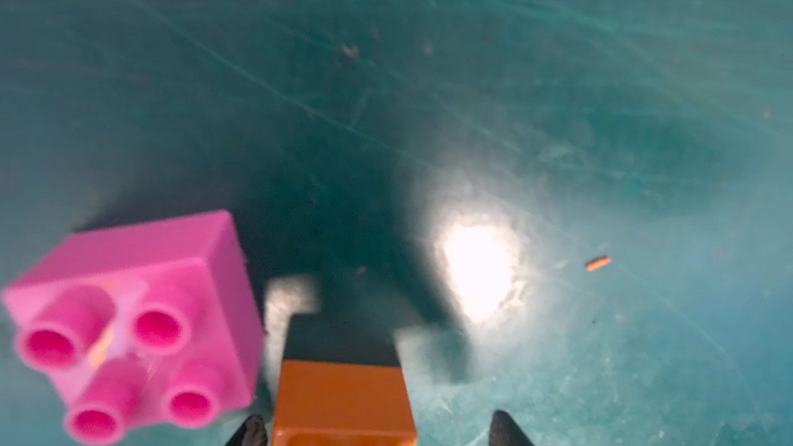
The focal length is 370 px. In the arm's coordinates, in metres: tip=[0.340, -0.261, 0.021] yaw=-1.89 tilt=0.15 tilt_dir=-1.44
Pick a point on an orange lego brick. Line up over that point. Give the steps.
Orange lego brick: at (345, 433)
Going straight down, the gripper lands at: (379, 402)
Error right in the picture: about -0.009 m
Error up in the picture: about 0.011 m (measured in the arm's xy plane; from this camera angle, the point appears below the landing spot)
Picture right, in the arm's axes = (cos(yaw), sin(yaw)) = (cos(-1.89), sin(-1.89)) = (-0.314, -0.949)
Picture up, in the arm's axes = (-sin(yaw), cos(yaw)) = (0.949, -0.314)
Move = error right * picture right + error up * picture up = -0.009 * (-0.314, -0.949) + 0.011 * (0.949, -0.314) = (0.013, 0.005) m
Goal = tip + move = (0.340, -0.261) + (0.013, 0.005) = (0.353, -0.256) m
Distance to move = sqrt(0.013^2 + 0.005^2) = 0.014 m
Lined up before the move (within 0.02 m)? 0.014 < 0.02, so yes
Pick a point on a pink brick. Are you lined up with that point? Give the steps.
Pink brick: at (133, 310)
Going straight down, the gripper lands at: (379, 402)
Error right in the picture: about -0.042 m
Error up in the picture: about 0.044 m
Picture right, in the arm's axes = (cos(yaw), sin(yaw)) = (cos(-1.89), sin(-1.89)) = (-0.314, -0.949)
Picture up, in the arm's axes = (-sin(yaw), cos(yaw)) = (0.949, -0.314)
Move = error right * picture right + error up * picture up = -0.042 * (-0.314, -0.949) + 0.044 * (0.949, -0.314) = (0.055, 0.026) m
Goal = tip + move = (0.340, -0.261) + (0.055, 0.026) = (0.395, -0.235) m
Distance to move = sqrt(0.055^2 + 0.026^2) = 0.061 m
Lined up (within 0.02 m)? 0.061 >= 0.02, so no
